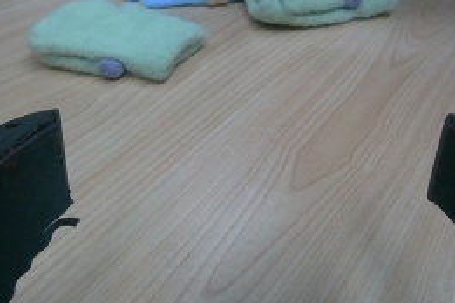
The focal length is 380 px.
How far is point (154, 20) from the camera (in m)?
0.270
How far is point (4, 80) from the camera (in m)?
0.253
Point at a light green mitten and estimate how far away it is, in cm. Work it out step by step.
Location: (103, 39)
Edge pixels: (31, 28), (195, 51)
Span in the image = sqrt((195 - 31)^2 + (51 - 28)^2) = 166 px
Actual span: about 11.3 cm
Distance from the camera = focal length * actual span / span in the image = 380 * 11.3 / 166 = 25.9 cm
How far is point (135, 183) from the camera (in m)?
0.174
